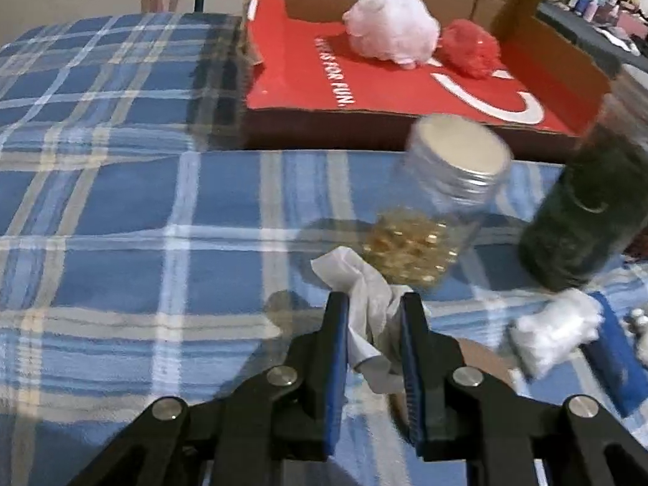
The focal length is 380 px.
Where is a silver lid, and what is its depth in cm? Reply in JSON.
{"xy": [457, 153], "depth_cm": 13.3}
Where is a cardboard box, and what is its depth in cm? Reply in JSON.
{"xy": [314, 94], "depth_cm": 28.3}
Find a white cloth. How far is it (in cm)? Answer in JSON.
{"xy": [373, 327], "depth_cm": 12.1}
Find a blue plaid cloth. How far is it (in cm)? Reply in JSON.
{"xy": [72, 254], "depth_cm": 14.0}
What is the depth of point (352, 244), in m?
0.191
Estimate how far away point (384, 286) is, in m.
0.133
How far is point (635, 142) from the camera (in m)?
0.141
